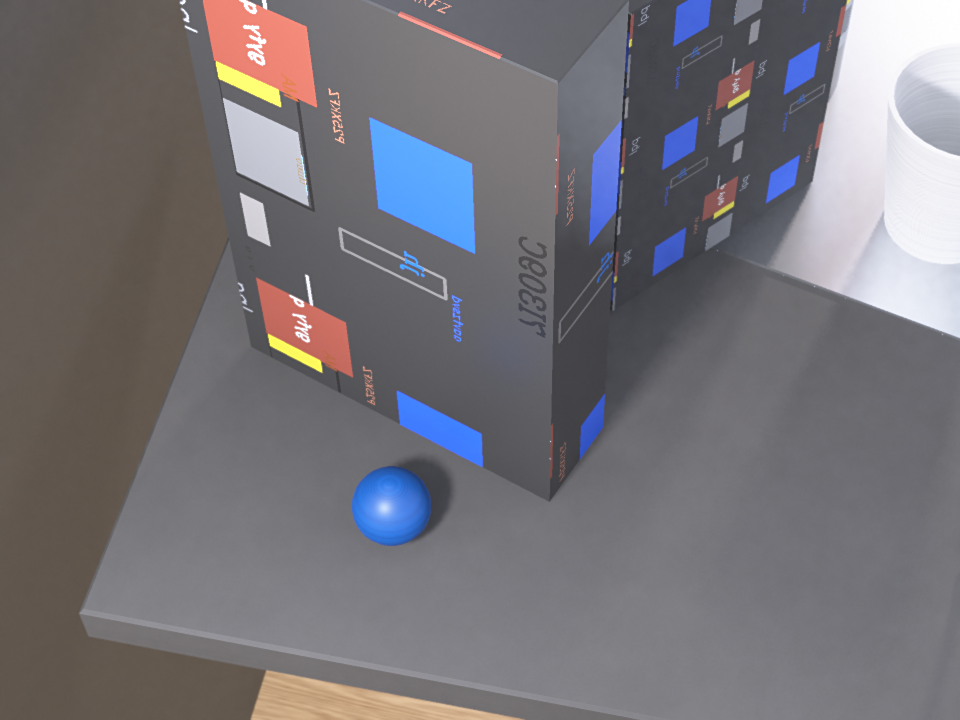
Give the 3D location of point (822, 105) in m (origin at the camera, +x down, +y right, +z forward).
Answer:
(-0.141, 0.190, 0.979)

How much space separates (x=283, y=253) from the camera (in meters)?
0.878

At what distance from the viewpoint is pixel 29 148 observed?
99.6 cm

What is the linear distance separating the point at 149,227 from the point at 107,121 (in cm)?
12.2

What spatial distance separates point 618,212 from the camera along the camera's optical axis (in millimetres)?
913

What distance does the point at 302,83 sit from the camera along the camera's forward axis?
764 millimetres

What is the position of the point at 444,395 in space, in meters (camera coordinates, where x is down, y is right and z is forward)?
(0.018, -0.018, 0.890)

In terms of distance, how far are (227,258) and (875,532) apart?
1.284ft

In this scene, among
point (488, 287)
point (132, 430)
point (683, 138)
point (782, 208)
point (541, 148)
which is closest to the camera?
point (541, 148)

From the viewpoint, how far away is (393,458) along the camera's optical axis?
0.927 metres

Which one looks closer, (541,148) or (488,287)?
(541,148)

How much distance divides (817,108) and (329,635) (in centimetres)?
39.4

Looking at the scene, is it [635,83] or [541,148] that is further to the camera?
[635,83]

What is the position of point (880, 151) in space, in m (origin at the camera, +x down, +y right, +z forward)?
(-0.123, 0.237, 1.047)

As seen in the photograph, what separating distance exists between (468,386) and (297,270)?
0.104m

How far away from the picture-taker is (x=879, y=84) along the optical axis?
1081mm

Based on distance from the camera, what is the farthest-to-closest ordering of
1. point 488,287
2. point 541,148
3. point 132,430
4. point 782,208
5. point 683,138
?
point 132,430
point 782,208
point 683,138
point 488,287
point 541,148

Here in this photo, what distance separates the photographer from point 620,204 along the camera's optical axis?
2.981 feet

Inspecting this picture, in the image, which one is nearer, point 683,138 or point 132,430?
point 683,138

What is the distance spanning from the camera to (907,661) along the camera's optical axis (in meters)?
0.850

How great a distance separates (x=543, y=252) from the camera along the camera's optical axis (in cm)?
75.4

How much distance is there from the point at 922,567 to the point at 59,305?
0.532 metres

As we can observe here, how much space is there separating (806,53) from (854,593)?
0.283 m
